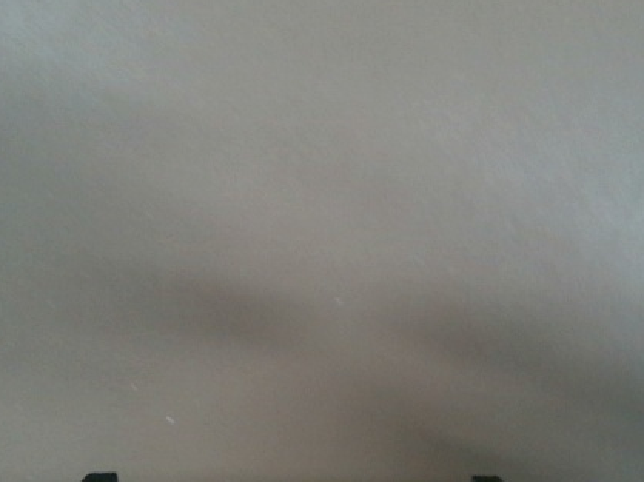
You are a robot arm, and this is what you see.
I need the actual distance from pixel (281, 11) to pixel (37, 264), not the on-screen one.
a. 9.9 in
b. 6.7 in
b. 6.7 in
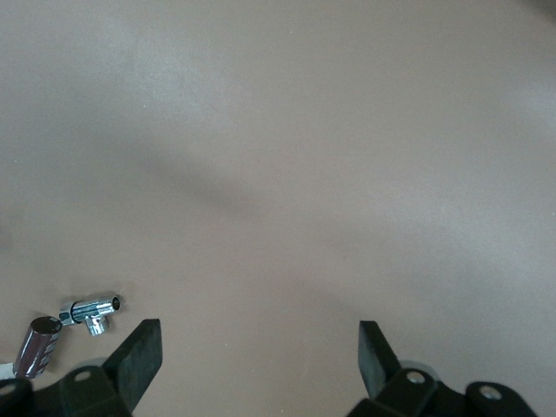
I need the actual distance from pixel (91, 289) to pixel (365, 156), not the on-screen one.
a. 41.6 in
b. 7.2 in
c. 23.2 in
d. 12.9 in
d. 12.9 in
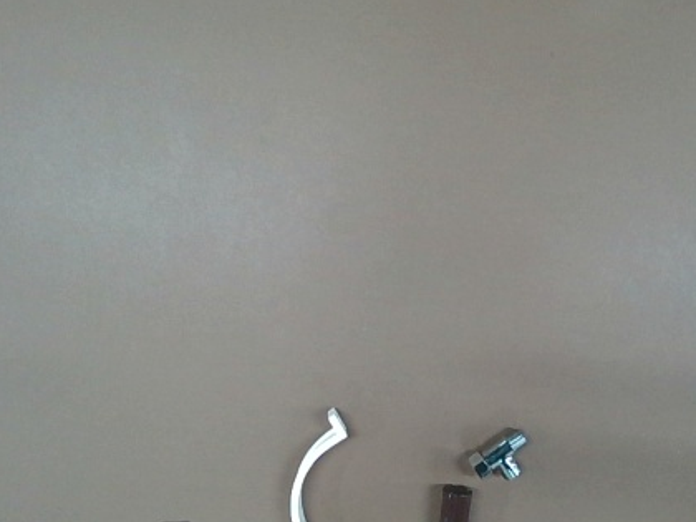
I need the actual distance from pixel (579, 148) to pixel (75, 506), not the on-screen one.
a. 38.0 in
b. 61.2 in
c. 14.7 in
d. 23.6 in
d. 23.6 in
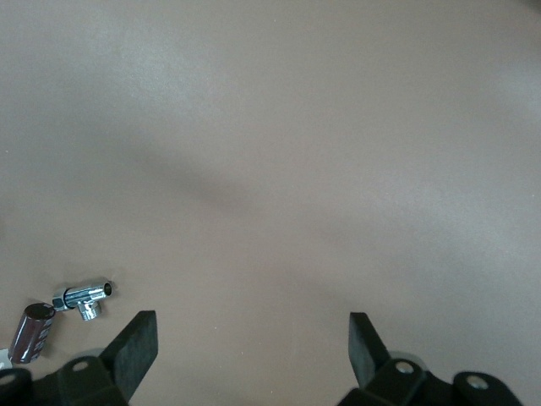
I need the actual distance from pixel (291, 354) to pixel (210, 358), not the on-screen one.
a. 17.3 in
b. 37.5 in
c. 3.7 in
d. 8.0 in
c. 3.7 in
